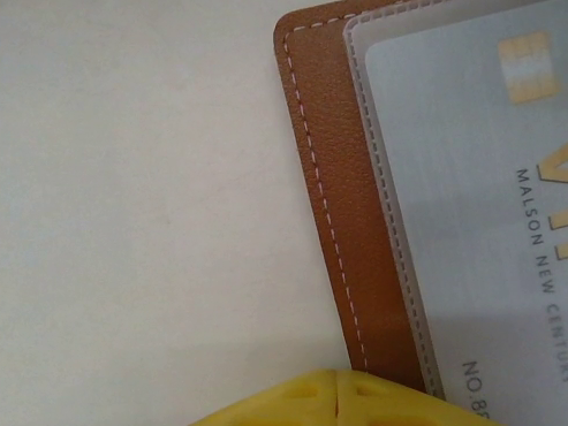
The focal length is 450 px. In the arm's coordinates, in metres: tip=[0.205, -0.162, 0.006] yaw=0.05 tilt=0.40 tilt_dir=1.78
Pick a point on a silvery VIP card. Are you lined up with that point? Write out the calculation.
Silvery VIP card: at (523, 134)
Where the gripper would land: (341, 388)
Error right in the image ≈ 0.034 m
Error up in the image ≈ 0.050 m
Image right, in the arm's axes = (cos(yaw), sin(yaw)) = (cos(0.05), sin(0.05)) = (0.999, 0.050)
Image up, in the arm's axes = (-sin(yaw), cos(yaw)) = (-0.050, 0.999)
Move = error right × image right + error up × image up = 0.034 × (0.999, 0.050) + 0.050 × (-0.050, 0.999) = (0.031, 0.052) m
New position = tip + move = (0.205, -0.162) + (0.031, 0.052) = (0.236, -0.110) m
Length of the move = √(0.031² + 0.052²) = 0.061 m
Lined up (within 0.02 m)? 0.061 ≥ 0.02, so no
